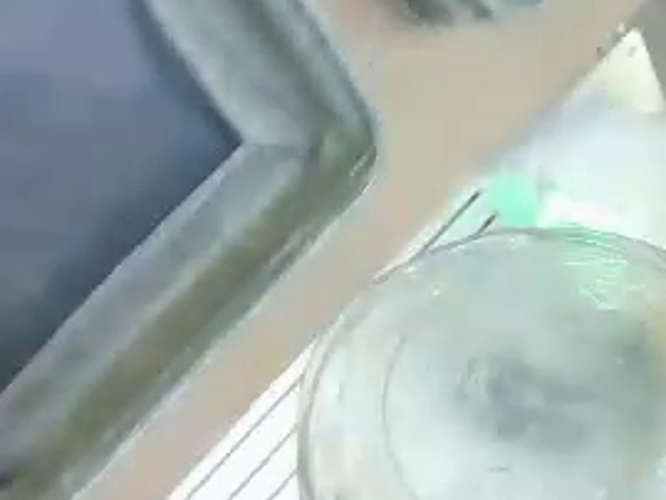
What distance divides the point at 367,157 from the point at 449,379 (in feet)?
1.12

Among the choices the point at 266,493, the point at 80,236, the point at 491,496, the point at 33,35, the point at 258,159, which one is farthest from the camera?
the point at 266,493

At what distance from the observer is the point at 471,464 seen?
100 millimetres

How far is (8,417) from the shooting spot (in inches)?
16.89

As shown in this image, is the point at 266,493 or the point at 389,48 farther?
the point at 266,493

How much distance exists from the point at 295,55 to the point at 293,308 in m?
0.15

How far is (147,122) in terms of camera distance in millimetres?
447

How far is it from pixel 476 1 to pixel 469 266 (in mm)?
367

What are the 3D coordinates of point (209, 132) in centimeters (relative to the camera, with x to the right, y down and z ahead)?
(-6.5, -6.1, 46.6)

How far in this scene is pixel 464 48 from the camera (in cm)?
55.1

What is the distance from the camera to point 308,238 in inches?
17.14

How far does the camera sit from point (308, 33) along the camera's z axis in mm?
417

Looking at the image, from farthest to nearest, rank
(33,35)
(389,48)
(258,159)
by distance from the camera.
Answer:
(389,48) > (258,159) > (33,35)

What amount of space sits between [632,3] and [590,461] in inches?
23.63

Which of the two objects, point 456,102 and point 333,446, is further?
point 456,102

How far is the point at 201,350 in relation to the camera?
0.41m

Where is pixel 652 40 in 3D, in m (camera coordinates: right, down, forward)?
(0.732, -0.499, 1.973)

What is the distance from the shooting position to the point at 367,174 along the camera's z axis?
440mm

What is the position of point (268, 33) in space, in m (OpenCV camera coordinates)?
(-0.033, -0.107, 0.436)

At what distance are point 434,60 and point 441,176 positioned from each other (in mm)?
73

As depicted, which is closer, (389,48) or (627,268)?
(627,268)

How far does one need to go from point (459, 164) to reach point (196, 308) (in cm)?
20.5

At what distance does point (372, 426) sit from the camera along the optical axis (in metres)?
0.10
